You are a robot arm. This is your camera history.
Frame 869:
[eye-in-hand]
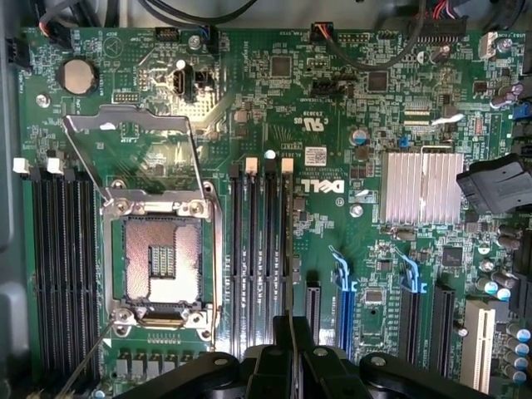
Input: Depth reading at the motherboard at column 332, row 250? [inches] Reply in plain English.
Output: Estimated at 8.1in.
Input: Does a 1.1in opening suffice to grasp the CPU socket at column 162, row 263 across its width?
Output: no
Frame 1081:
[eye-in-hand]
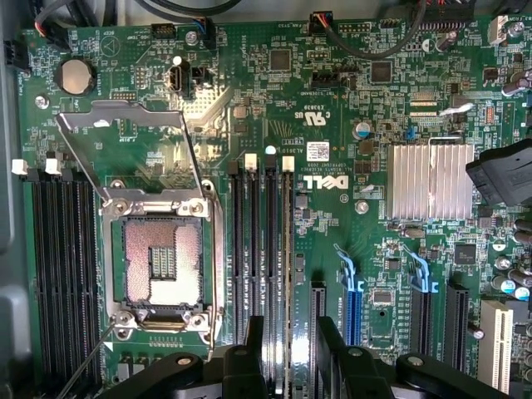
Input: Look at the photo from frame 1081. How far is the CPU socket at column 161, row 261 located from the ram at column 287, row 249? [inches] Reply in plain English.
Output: I get 3.1in.
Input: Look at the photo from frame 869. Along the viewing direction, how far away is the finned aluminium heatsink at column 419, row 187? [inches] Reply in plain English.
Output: Roughly 7.5in.
